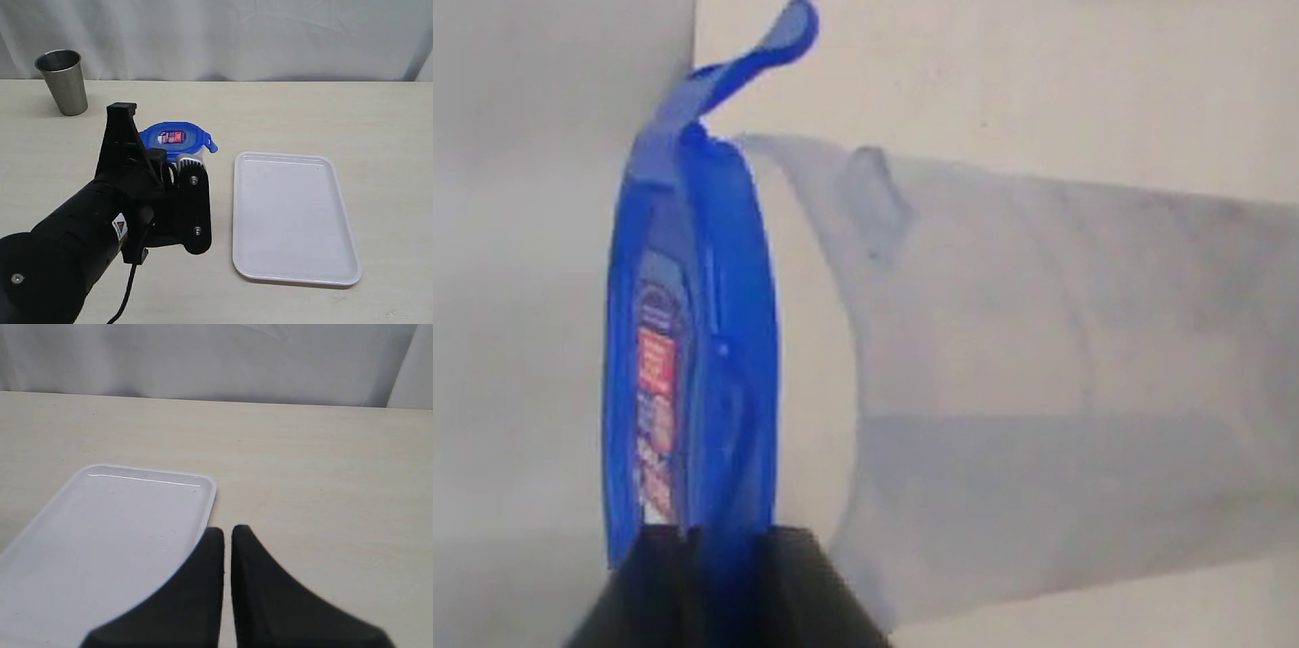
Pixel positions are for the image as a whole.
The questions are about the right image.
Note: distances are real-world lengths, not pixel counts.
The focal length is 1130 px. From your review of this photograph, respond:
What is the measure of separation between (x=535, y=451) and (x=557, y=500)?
1.16 inches

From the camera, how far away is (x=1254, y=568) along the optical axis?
0.30 m

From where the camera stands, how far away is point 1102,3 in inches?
13.57

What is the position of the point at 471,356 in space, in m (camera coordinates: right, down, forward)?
(-0.199, 0.017, 0.554)

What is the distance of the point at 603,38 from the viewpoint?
1.885 ft

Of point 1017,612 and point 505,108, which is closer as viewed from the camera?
point 1017,612

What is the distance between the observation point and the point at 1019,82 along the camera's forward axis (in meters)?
0.38

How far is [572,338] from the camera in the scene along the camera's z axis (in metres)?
0.58

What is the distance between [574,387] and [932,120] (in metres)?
0.27

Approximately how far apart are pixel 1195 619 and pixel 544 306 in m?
0.37

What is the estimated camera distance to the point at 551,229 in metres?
0.57

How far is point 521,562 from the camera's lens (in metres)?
0.58

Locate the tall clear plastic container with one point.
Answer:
[1113,403]

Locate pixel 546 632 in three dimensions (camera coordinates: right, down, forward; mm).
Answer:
(-170, 165, 587)

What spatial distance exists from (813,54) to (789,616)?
1.381ft

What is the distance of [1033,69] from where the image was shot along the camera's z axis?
0.37 meters

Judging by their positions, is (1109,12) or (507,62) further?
(507,62)

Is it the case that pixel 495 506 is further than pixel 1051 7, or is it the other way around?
pixel 495 506
